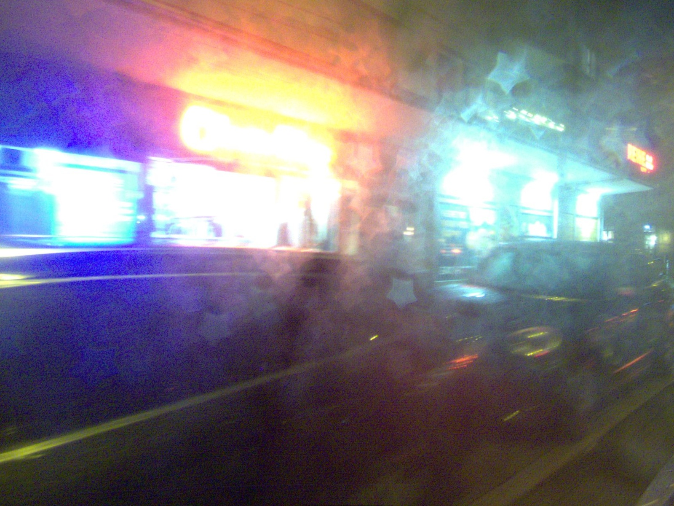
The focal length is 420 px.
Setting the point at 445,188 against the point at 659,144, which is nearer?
the point at 445,188

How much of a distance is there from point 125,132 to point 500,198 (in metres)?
9.78

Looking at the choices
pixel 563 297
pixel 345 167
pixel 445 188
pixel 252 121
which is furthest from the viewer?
pixel 445 188

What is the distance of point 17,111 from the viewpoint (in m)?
5.30

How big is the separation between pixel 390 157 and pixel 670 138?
41.7 metres

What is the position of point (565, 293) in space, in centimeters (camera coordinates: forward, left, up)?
(378, -212, -36)

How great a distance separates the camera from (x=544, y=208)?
13820 millimetres

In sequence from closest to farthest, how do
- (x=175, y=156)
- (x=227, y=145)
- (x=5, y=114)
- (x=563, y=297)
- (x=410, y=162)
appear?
(x=563, y=297), (x=5, y=114), (x=175, y=156), (x=227, y=145), (x=410, y=162)

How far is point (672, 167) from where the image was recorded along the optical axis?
36.3 metres

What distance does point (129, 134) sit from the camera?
604cm

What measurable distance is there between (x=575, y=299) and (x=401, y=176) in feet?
20.1

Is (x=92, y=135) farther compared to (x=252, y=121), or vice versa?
(x=92, y=135)

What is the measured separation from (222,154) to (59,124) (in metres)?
2.16

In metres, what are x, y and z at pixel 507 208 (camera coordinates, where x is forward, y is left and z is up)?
(12.31, -5.11, 1.28)

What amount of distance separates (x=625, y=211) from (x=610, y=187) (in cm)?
2925

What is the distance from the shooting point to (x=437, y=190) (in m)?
10.2

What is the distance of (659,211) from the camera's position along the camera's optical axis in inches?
1445

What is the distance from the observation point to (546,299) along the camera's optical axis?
150 inches

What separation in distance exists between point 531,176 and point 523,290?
10514 mm

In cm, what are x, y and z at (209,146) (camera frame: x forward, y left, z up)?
(667, 201, 161)

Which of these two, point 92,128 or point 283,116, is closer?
point 283,116

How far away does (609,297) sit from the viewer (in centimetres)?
382

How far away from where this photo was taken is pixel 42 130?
17.9 feet
